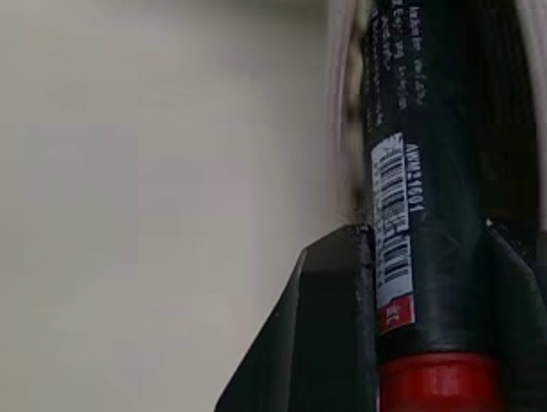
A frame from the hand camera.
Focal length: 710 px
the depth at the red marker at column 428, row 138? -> About 100 mm from the camera.
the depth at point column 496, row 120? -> About 113 mm from the camera.
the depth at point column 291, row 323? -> About 74 mm from the camera.
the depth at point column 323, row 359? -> About 68 mm from the camera.
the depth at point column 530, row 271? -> About 76 mm from the camera.
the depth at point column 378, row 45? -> About 113 mm from the camera.
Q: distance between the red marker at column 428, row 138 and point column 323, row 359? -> About 44 mm.
